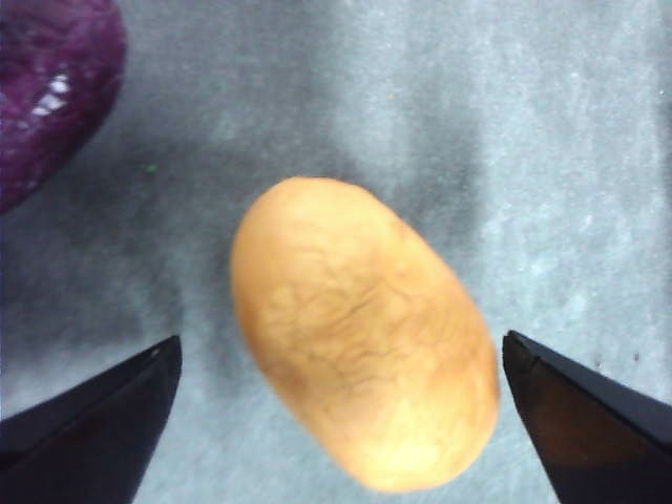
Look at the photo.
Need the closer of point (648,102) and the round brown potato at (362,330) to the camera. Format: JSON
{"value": "round brown potato at (362,330)"}

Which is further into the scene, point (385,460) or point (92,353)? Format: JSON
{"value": "point (92,353)"}

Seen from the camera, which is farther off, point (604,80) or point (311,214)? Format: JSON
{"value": "point (604,80)"}

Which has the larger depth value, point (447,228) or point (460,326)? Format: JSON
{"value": "point (447,228)"}

